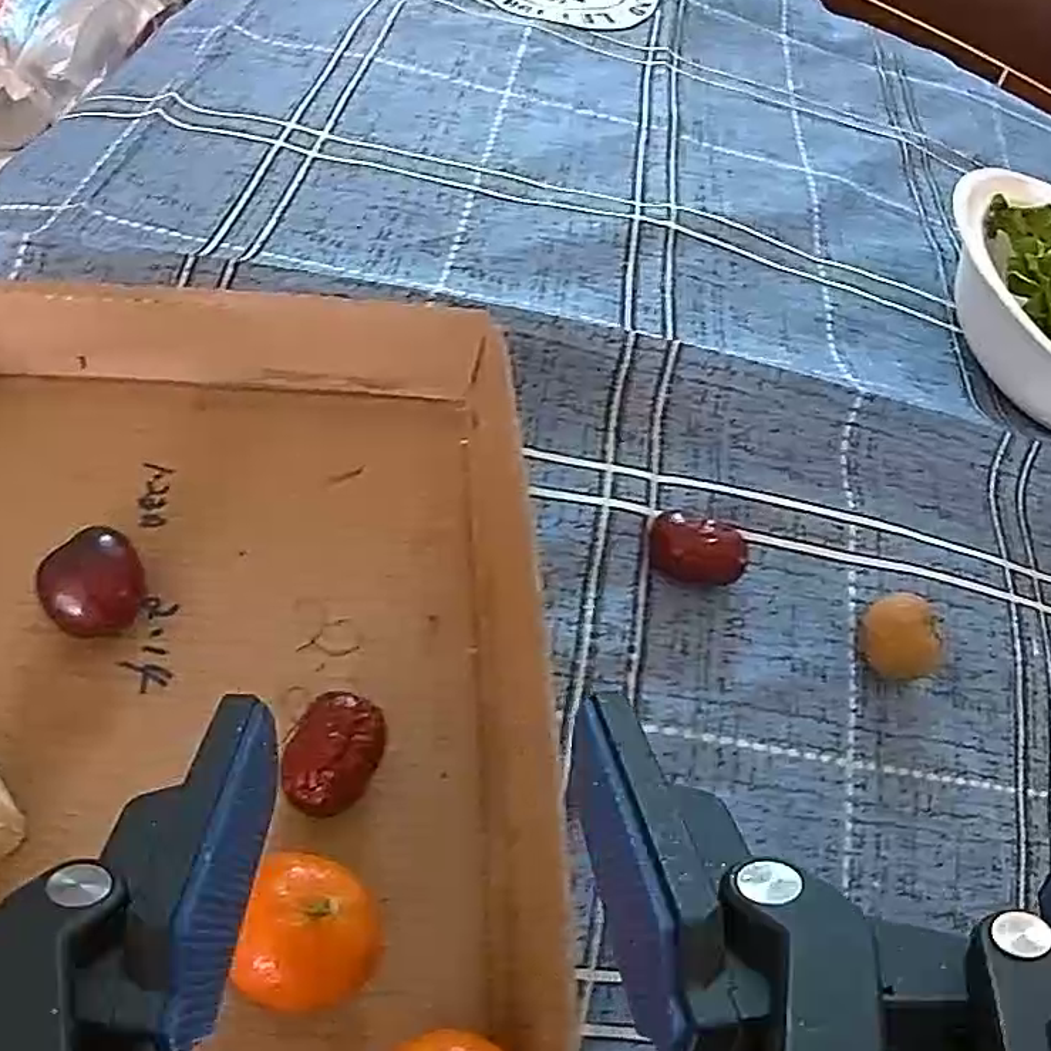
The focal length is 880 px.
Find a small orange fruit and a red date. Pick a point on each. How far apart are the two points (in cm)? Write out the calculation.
Small orange fruit: at (900, 636), depth ≈ 22.9 cm
Red date: at (334, 754), depth ≈ 19.7 cm
Difference in the image plane ≈ 16.2 cm
Depth difference = 22.9 - 19.7 = 3.2 cm
Distance = √(difference in the image plane² + depth difference²) = √(16.2² + 3.2²) = 16.5 cm
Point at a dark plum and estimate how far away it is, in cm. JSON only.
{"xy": [90, 579], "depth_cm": 21.0}
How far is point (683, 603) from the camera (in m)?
0.250
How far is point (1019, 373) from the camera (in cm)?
29.2
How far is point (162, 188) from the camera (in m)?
0.326
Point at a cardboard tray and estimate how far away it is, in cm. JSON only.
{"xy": [182, 334], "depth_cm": 25.9}
